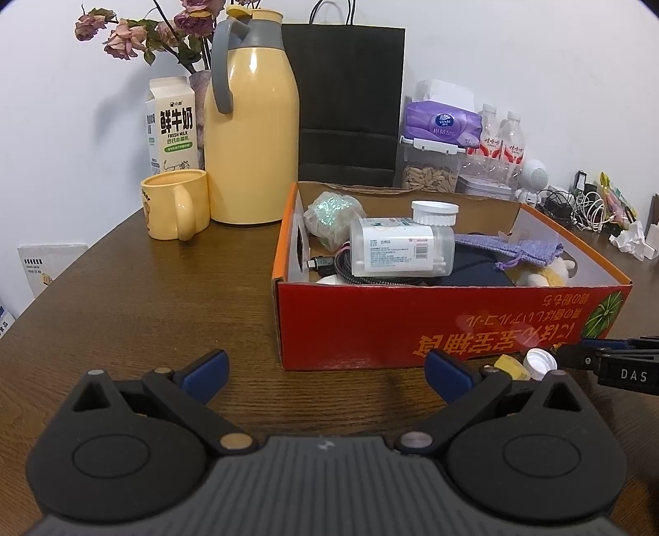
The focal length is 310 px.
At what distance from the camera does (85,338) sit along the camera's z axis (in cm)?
20.0

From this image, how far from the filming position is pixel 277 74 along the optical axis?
33.5cm

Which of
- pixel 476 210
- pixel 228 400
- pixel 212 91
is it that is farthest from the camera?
pixel 476 210

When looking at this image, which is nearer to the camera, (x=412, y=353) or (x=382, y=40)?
(x=412, y=353)

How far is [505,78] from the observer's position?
499mm

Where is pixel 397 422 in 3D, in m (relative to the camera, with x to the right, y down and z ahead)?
(0.041, 0.087, 0.164)

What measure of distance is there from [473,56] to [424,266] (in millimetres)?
577

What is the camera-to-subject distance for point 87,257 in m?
0.319

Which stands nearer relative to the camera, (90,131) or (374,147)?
(374,147)

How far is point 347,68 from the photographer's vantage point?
429 millimetres

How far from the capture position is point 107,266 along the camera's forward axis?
304 mm

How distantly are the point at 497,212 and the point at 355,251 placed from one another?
0.888ft

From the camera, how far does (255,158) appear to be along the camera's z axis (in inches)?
14.61

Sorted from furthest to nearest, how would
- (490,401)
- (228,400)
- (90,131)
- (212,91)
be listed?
1. (90,131)
2. (212,91)
3. (228,400)
4. (490,401)

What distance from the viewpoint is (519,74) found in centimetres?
48.8

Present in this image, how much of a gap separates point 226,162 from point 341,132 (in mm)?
216

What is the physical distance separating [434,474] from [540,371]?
0.559ft

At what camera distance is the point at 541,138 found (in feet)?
1.845

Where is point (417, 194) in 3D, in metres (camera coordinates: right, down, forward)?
(0.112, -0.101, 0.364)

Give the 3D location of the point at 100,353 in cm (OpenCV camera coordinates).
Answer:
(-18.0, 6.2, 19.0)

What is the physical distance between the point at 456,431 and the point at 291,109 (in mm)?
412

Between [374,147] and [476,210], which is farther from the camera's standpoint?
[374,147]

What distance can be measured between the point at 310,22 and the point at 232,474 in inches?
26.23
